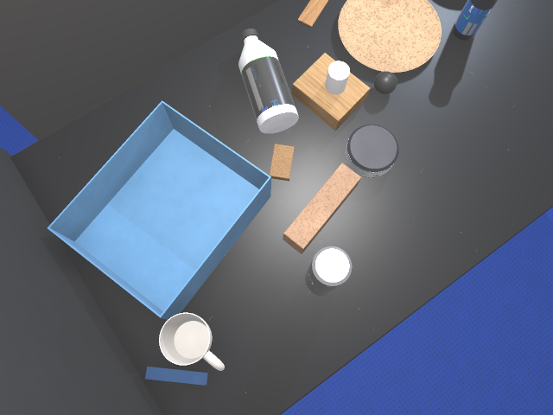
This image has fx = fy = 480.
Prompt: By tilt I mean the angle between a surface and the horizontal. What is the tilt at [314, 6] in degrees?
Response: 0

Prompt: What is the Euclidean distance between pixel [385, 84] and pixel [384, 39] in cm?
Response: 11.8

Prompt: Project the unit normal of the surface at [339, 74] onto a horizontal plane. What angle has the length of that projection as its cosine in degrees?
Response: 89

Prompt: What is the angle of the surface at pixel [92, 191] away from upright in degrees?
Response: 0

